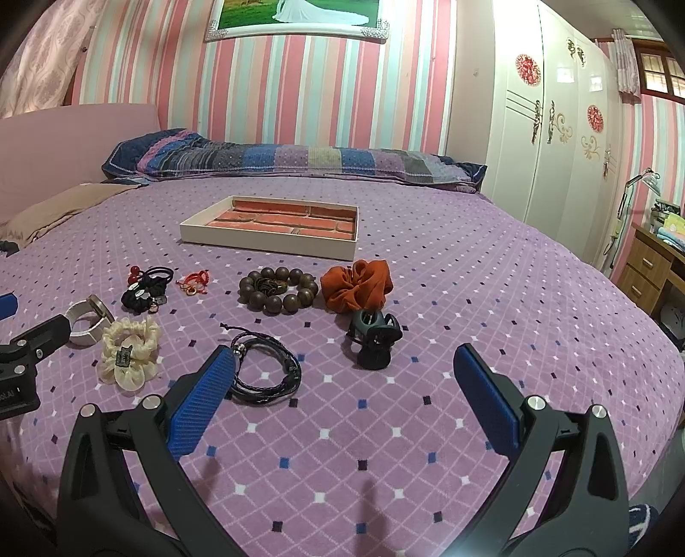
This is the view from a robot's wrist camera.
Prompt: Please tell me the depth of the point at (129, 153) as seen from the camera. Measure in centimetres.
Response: 107.7 centimetres.

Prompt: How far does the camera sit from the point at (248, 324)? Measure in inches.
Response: 10.3 inches.

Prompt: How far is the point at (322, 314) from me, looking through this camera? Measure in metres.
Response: 0.291 metres.

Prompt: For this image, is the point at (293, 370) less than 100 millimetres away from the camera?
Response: No.

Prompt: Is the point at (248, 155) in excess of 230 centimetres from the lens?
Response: No.

